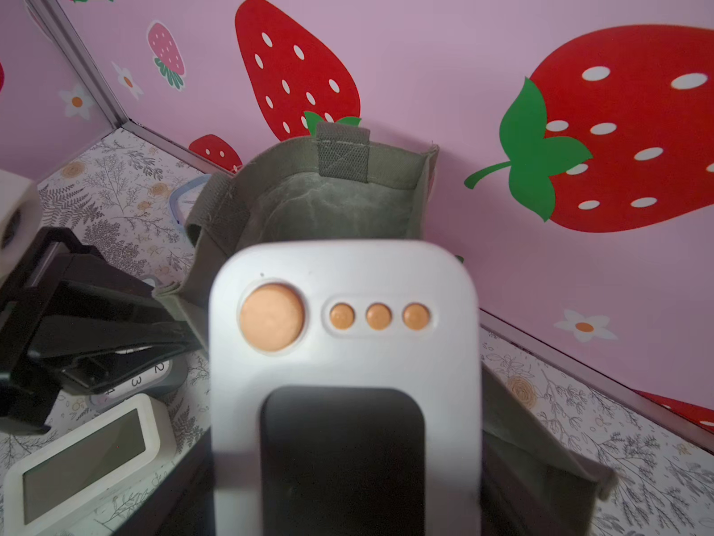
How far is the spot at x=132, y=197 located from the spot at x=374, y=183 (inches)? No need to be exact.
20 inches
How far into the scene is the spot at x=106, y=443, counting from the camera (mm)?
305 millimeters
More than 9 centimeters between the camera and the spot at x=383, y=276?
no
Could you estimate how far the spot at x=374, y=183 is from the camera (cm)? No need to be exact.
24 centimeters
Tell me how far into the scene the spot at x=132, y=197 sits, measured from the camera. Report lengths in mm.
512 millimeters
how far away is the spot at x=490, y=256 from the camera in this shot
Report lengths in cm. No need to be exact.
40 centimeters
